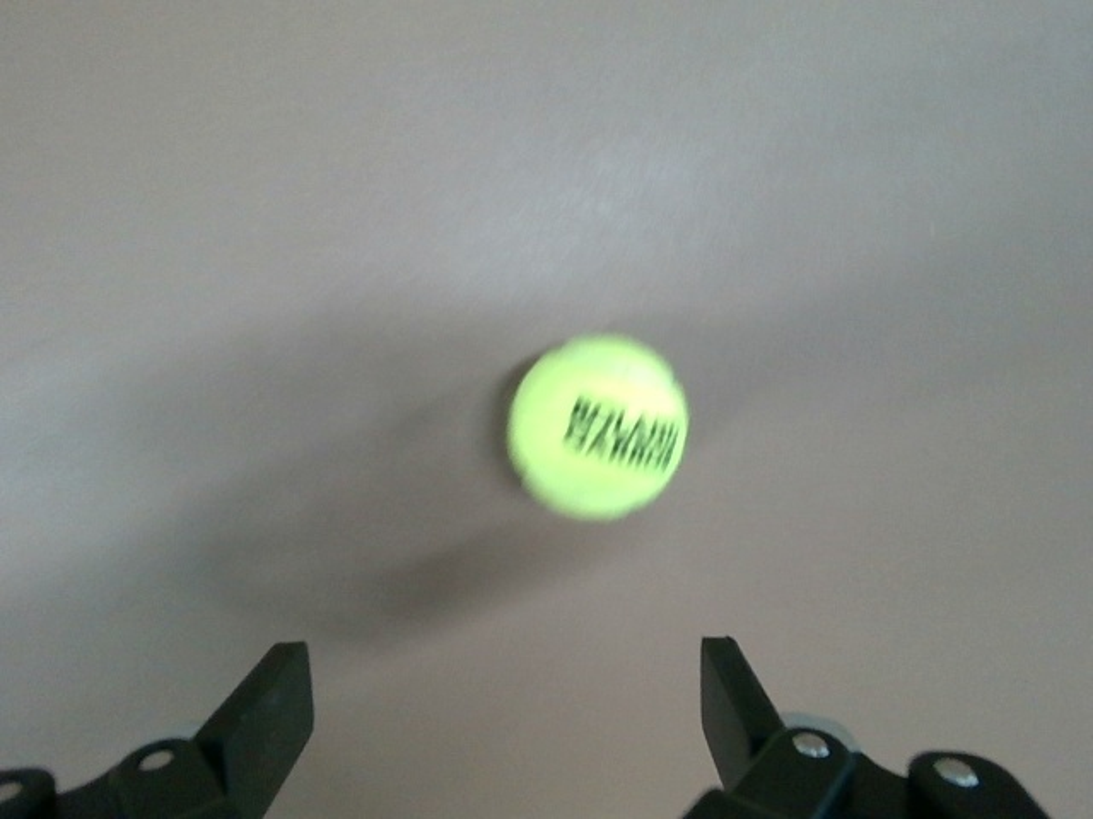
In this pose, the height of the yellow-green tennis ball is 5.2 centimeters.
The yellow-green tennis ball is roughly 6.5 centimeters across.
